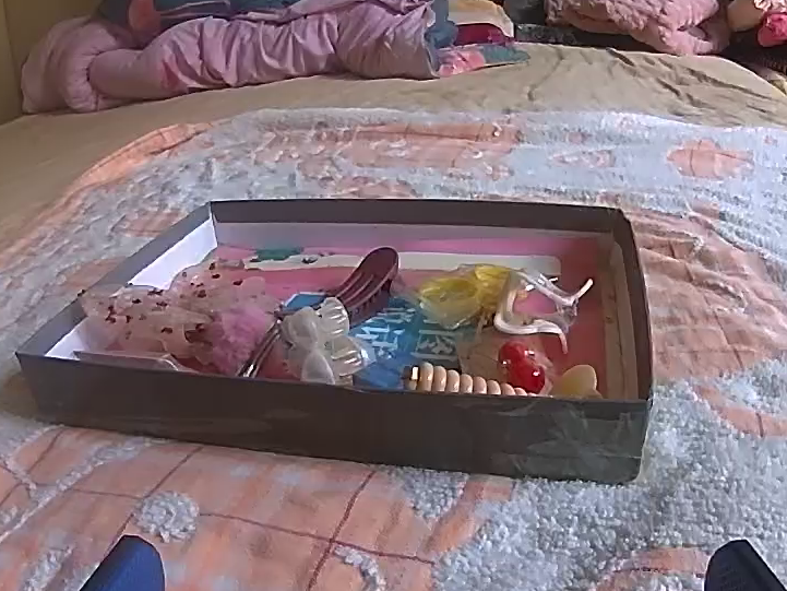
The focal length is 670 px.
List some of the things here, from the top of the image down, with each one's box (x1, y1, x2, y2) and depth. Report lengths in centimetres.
- gray shallow box: [17, 200, 652, 483]; 24.8 cm
- white hair claw clip: [494, 270, 594, 353]; 31.2 cm
- white hair claw clip: [279, 297, 369, 385]; 30.6 cm

